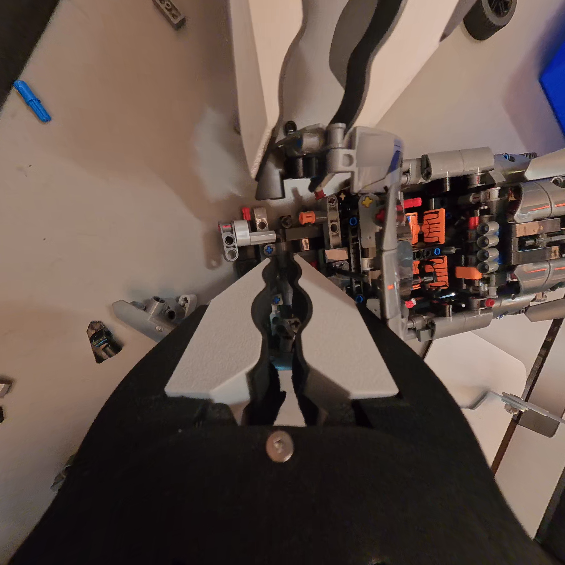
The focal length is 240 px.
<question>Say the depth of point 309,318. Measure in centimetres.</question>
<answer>9.0 cm</answer>
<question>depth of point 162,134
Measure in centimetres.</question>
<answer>13.6 cm</answer>
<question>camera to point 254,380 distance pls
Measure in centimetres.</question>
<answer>6.9 cm</answer>
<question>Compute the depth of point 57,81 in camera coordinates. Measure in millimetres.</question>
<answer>118 mm</answer>
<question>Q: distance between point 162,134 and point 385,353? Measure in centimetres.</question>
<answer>15.9 cm</answer>
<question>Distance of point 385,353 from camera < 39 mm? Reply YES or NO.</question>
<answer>NO</answer>
